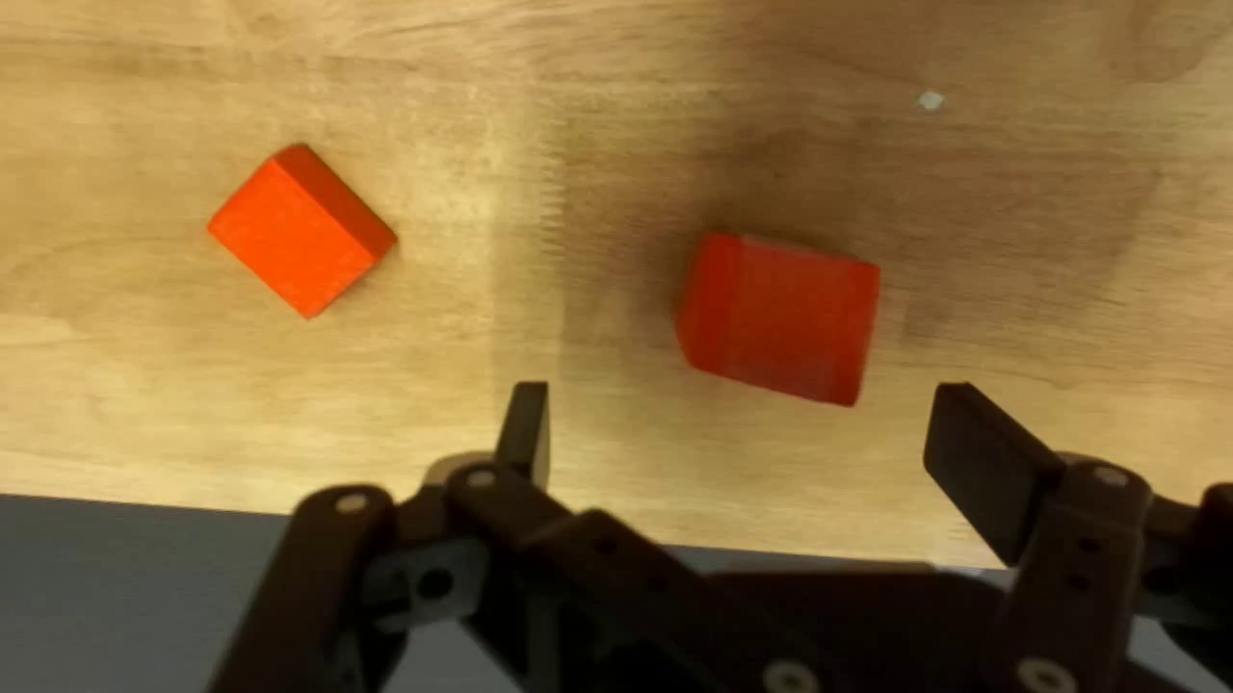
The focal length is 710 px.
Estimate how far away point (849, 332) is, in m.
0.16
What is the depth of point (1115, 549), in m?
0.09
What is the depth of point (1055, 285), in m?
0.18
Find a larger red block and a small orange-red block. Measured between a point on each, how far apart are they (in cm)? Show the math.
Larger red block: pixel (777, 318), depth ≈ 15.6 cm
Small orange-red block: pixel (301, 231), depth ≈ 16.9 cm
Difference across the image ≈ 11.3 cm
Depth difference = 16.9 - 15.6 = 1.3 cm
Total distance = sqrt(difference across the image^2 + depth difference^2) = sqrt(11.3^2 + 1.3^2) = 11.4 cm
